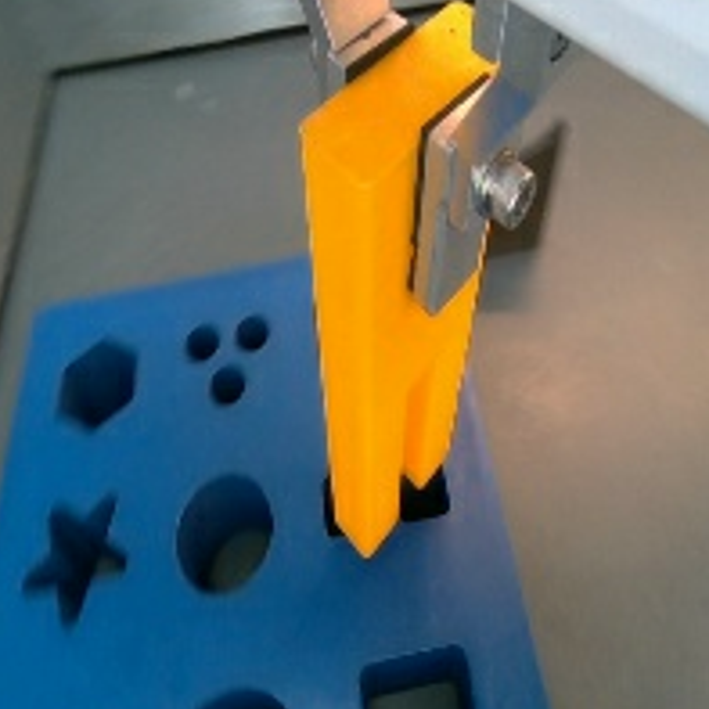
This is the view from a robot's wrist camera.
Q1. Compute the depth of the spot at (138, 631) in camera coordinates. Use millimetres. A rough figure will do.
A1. 233 millimetres

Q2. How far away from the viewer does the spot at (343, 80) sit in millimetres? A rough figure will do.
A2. 123 millimetres

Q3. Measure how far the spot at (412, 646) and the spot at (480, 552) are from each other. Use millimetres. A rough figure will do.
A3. 42 millimetres

